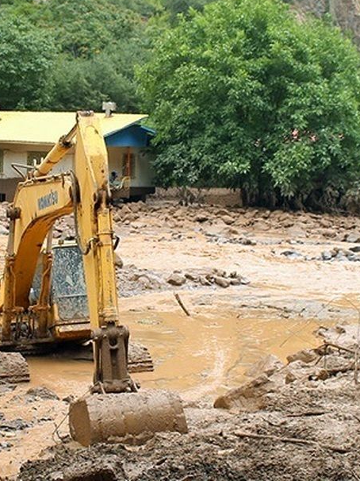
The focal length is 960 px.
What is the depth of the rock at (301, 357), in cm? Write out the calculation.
Edge pixels: (287, 356), (319, 356)
Actual size ≈ 34.9 cm
Apparent size = 319 − 287 = 32 px
Depth = focal length × actual size / apparent size = 960 × 34.9 / 32 = 1047.0 cm
